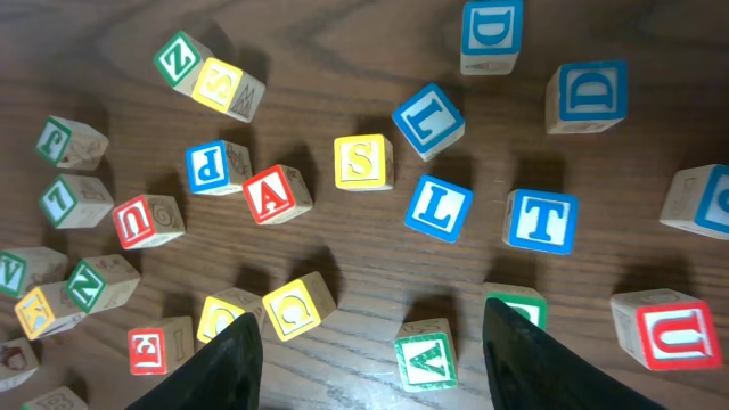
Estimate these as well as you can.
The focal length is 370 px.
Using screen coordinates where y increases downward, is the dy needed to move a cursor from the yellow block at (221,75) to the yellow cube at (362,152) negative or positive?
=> Positive
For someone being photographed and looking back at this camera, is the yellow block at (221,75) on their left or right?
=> Right
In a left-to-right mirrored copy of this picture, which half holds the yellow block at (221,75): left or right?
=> Right
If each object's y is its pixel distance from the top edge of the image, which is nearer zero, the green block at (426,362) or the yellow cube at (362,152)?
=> The yellow cube
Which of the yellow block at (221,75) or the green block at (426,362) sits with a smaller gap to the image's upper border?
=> The yellow block
